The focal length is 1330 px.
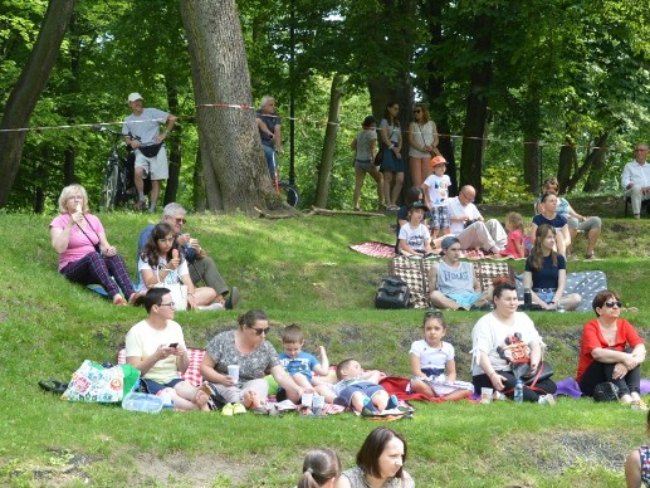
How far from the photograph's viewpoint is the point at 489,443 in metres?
10.4

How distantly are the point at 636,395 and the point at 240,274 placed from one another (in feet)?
19.3

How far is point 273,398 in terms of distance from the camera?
38.3 feet

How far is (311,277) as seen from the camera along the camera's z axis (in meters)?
16.9

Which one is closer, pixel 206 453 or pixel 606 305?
pixel 206 453

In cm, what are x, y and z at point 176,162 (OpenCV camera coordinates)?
(-397, -217, 3557)

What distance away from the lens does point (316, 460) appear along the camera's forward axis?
7469mm

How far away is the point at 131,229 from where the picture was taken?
55.0ft

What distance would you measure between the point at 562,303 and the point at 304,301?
3.10 metres

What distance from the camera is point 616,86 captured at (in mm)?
26523

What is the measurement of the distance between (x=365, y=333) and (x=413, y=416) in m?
3.07

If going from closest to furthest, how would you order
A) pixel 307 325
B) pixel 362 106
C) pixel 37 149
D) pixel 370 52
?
pixel 307 325
pixel 370 52
pixel 37 149
pixel 362 106

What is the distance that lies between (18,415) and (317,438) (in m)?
2.36

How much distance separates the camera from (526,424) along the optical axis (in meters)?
10.8

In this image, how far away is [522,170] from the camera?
43504mm

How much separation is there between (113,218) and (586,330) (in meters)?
7.13

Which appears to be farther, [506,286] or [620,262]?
[620,262]

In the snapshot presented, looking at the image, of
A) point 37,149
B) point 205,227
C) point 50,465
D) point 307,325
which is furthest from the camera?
point 37,149

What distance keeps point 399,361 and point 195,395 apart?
290cm

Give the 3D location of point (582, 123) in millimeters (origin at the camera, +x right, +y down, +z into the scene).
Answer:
(5749, -2677, 29766)

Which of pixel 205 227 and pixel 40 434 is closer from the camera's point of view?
pixel 40 434

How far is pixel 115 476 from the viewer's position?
30.7ft

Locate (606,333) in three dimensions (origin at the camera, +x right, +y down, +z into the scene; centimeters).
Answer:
(264, 84, 1249)
